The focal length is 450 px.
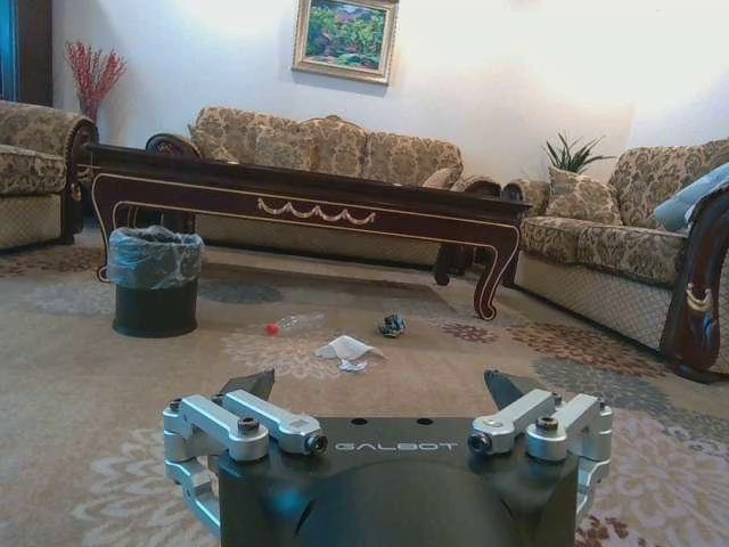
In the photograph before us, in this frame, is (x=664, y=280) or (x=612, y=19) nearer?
(x=664, y=280)

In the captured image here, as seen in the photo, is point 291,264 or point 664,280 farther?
point 291,264

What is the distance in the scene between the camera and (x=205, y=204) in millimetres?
1705

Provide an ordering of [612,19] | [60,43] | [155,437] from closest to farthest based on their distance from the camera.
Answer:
[155,437], [60,43], [612,19]

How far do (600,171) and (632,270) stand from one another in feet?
8.64

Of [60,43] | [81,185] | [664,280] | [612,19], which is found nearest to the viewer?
[664,280]

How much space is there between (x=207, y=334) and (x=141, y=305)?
0.20 m

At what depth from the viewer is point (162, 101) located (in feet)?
11.67

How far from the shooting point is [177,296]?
1.24 metres

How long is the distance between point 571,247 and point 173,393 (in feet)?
6.08

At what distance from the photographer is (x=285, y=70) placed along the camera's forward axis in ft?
11.84

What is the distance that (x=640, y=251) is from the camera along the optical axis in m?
1.65

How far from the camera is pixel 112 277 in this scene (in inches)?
48.10

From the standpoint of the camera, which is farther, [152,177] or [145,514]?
[152,177]

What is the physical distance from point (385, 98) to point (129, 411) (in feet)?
11.22

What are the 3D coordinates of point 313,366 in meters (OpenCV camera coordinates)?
(-0.114, 0.241, 1.177)

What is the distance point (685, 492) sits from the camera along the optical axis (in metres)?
0.81

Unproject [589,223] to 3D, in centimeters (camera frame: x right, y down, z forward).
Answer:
(109.3, -24.0, 208.6)

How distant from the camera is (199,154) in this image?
2.81 meters

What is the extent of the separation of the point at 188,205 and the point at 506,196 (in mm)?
1993

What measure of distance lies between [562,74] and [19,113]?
3888mm

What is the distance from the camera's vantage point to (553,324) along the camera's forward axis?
1.97 meters

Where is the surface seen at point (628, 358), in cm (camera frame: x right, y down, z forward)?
(98.5, 30.4, 160.5)
